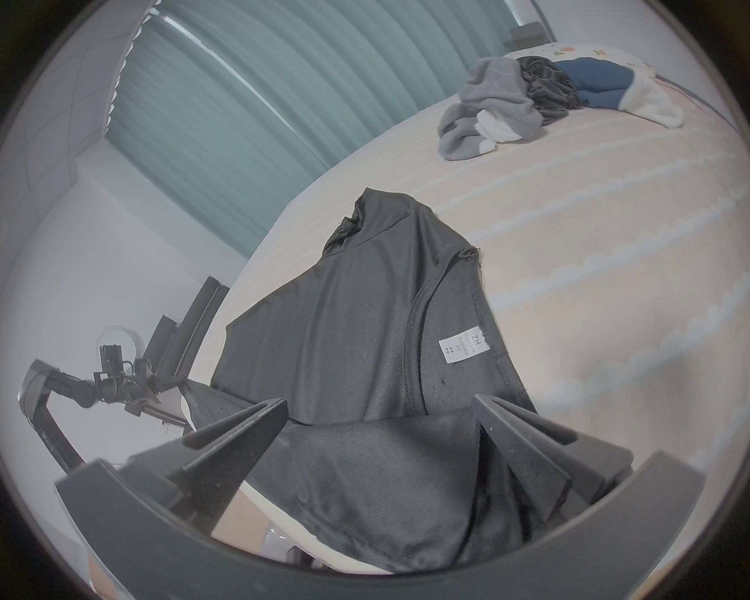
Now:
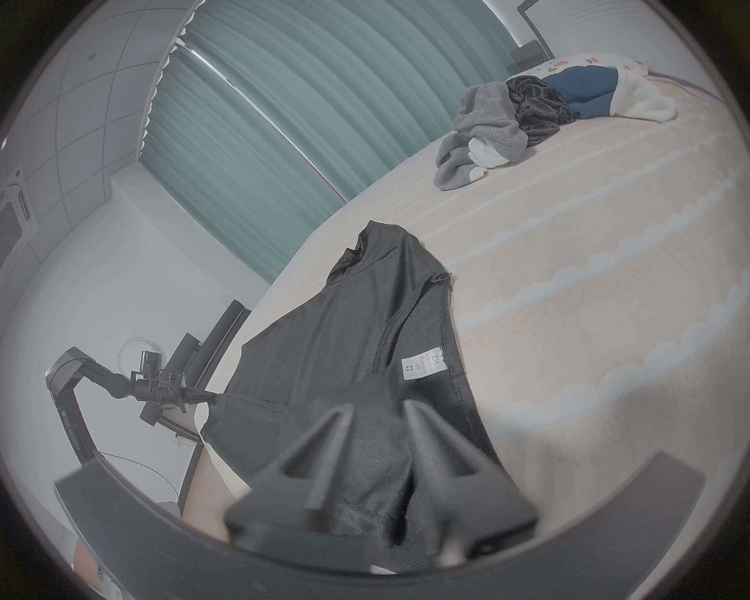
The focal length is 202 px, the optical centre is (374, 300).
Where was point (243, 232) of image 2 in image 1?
[216, 204]
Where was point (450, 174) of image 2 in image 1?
[456, 144]
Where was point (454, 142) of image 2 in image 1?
[459, 112]
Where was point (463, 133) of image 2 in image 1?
[471, 103]
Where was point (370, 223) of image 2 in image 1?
[367, 190]
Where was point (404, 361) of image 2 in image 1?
[442, 342]
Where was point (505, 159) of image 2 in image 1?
[518, 136]
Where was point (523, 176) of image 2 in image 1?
[538, 155]
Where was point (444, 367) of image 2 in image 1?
[487, 347]
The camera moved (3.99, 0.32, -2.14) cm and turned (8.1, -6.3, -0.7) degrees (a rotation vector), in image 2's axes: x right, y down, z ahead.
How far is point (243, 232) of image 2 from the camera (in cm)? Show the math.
Same point in image 1: (216, 204)
Lens distortion: too large to triangulate
Depth by eye ≈ 205.2 cm
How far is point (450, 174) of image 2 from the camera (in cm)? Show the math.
Same point in image 1: (456, 144)
Lens distortion: too large to triangulate
Depth by eye ≈ 33.2 cm
